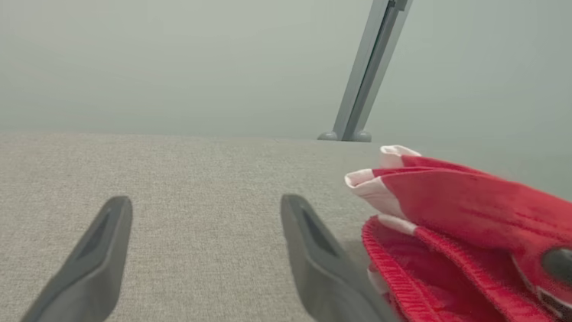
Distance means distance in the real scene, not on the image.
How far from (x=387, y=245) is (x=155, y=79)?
515 mm

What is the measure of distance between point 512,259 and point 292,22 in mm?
541

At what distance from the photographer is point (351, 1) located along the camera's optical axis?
0.660 meters

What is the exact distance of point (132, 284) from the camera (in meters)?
0.205

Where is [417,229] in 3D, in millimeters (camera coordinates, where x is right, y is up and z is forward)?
(68, -36, 210)

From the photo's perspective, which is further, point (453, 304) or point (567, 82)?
point (567, 82)

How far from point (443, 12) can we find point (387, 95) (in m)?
0.167

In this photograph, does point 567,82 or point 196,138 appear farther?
point 567,82

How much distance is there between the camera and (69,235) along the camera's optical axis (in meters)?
0.226

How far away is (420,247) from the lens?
21.9 cm

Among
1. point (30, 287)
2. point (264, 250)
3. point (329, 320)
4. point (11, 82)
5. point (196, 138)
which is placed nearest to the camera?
point (329, 320)

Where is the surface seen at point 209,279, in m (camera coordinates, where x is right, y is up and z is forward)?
(-0.046, -0.072, 0.221)

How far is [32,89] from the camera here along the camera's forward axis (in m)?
0.556

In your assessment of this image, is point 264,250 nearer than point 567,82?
Yes

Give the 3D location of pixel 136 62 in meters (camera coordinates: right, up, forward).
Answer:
(-0.244, 0.164, 0.592)

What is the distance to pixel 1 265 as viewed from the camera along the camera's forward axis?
194 millimetres

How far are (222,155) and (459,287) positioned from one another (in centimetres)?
23.2

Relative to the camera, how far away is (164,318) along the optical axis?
192mm

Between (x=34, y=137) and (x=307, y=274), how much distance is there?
366 mm

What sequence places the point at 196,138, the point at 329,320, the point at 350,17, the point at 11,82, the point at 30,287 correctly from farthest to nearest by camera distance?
the point at 350,17
the point at 11,82
the point at 196,138
the point at 30,287
the point at 329,320

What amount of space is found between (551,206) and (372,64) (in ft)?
1.995

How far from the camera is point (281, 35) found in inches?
25.59

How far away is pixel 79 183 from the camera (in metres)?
0.278
